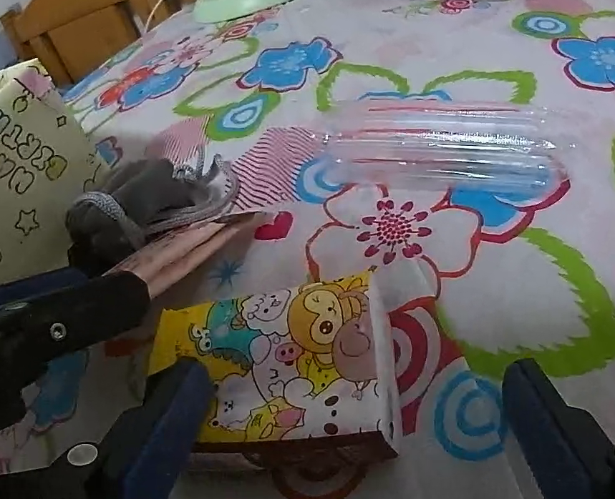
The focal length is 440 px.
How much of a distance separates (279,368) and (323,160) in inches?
4.77

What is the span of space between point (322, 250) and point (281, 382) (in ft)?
0.231

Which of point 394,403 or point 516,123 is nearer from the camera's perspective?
point 394,403

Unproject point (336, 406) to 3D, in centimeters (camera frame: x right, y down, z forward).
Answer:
(0.7, 3.8, 10.1)

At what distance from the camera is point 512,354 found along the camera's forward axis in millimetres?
120

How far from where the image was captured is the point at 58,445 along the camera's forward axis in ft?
0.472

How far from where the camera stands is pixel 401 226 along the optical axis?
0.167 meters

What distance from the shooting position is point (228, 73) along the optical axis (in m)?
0.315

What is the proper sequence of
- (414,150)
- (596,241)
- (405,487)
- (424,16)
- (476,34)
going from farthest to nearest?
(424,16) > (476,34) > (414,150) > (596,241) > (405,487)

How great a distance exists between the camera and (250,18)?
15.98 inches

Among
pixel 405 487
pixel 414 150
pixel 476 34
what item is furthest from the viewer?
pixel 476 34

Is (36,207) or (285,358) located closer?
(285,358)

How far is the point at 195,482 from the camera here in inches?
4.80

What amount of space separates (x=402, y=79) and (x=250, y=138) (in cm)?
9.4

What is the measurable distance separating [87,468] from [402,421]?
85mm

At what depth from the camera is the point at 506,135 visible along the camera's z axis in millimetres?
151

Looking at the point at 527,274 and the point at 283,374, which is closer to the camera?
the point at 283,374

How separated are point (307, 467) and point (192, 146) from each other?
196mm

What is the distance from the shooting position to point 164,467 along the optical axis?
8.0 cm

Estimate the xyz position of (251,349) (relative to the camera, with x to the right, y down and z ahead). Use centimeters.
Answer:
(-1.6, 2.7, 11.8)

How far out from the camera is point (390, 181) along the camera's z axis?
7.25 inches

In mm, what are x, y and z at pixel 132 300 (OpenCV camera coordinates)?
(-56, 16, 131)

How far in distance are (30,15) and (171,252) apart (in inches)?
48.58
